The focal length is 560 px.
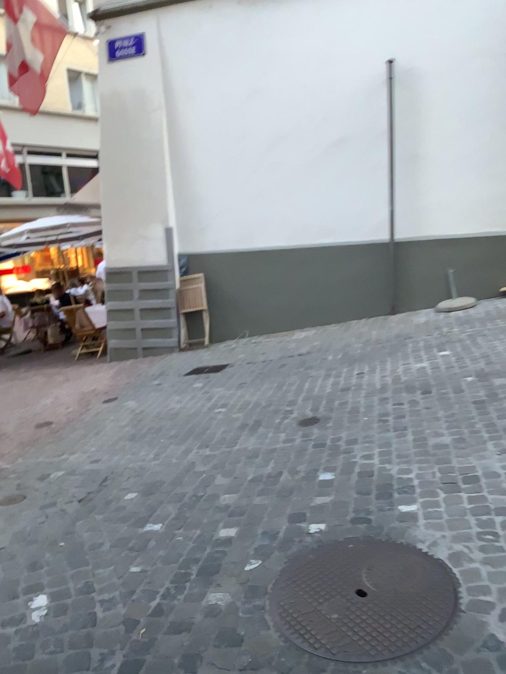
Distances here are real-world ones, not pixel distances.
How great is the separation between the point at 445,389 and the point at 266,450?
1389 millimetres

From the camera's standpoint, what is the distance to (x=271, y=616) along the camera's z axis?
206cm

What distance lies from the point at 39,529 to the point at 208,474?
99 cm

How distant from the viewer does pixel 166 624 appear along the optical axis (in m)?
2.12

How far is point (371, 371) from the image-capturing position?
4.82 m

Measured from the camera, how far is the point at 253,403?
467 cm

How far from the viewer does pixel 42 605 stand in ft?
7.52

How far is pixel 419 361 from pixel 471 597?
9.70 ft

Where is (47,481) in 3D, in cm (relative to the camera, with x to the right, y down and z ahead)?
(-136, 102, 375)

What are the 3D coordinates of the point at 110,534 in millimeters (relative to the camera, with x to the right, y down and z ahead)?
(-713, 1036, 2842)

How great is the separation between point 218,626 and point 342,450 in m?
1.56

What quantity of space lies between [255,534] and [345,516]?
1.41 ft

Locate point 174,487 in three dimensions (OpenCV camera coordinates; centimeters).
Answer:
(-46, 93, 332)

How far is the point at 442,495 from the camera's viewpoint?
2.68 meters

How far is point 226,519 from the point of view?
2.84 m

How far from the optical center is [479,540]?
90.5 inches

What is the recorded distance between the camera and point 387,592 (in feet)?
6.87
